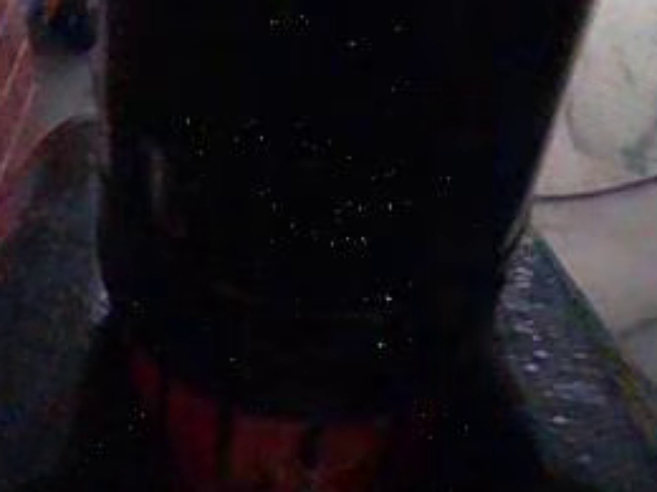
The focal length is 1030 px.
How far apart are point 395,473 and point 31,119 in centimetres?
74.5

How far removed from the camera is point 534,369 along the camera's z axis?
6.6 cm

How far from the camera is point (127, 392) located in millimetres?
66

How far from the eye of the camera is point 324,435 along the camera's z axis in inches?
2.59

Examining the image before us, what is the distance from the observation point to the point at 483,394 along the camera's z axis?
66mm

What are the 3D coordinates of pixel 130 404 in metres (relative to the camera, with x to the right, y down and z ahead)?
(-0.013, 0.010, 0.066)

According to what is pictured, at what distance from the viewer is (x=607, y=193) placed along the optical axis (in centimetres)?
110.5

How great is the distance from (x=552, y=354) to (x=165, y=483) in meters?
0.027

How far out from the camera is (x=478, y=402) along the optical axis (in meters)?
0.066

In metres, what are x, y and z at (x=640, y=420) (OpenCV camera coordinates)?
(0.018, 0.010, 0.066)

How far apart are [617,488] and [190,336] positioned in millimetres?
25

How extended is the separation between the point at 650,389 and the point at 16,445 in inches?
1.54

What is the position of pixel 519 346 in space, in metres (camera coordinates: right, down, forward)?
(0.011, 0.006, 0.068)

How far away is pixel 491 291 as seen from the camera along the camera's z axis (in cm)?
6.4

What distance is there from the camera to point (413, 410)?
0.067 m

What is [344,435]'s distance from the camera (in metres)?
0.066
